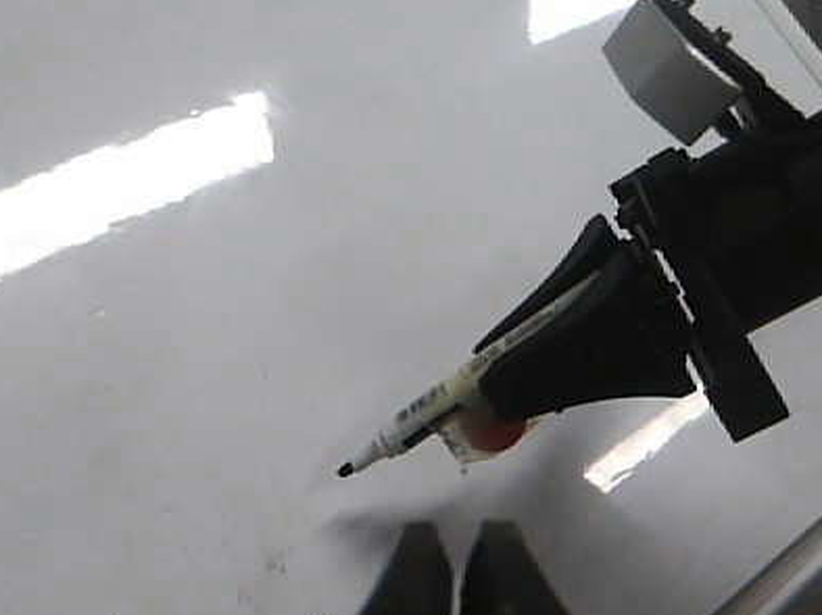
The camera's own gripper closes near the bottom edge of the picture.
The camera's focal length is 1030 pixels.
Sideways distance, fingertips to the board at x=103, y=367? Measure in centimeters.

Left 12.9 centimeters.

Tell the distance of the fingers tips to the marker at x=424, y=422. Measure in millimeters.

256 millimeters.

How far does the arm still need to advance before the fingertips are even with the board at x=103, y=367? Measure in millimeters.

260 millimeters.

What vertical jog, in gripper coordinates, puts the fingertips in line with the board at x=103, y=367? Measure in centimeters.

Down 8.7 centimeters.

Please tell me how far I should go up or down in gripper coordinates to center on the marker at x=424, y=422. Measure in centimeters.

Down 9.8 centimeters.

